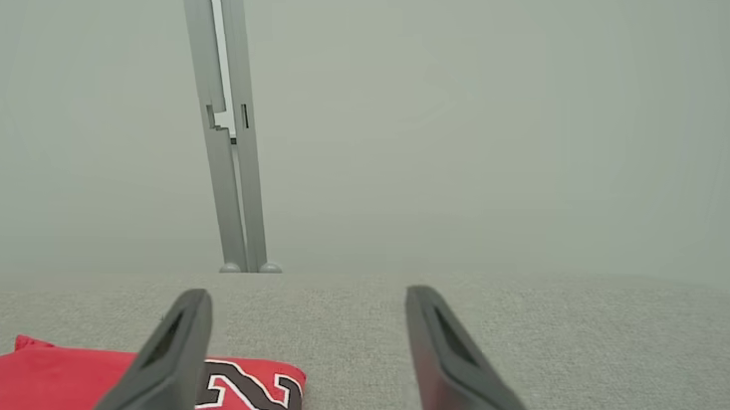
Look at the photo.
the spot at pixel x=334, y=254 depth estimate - 82.9 centimetres
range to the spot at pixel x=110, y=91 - 73.7 centimetres
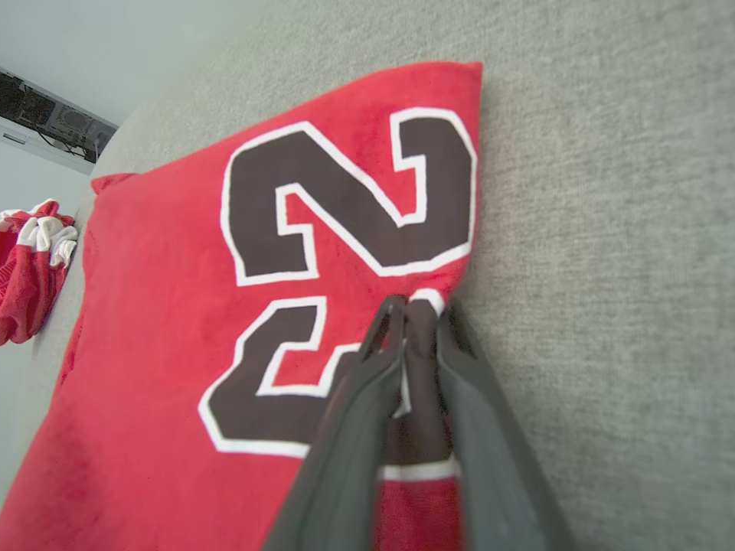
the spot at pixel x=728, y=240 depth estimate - 6.5 centimetres
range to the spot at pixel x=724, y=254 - 6.5 centimetres
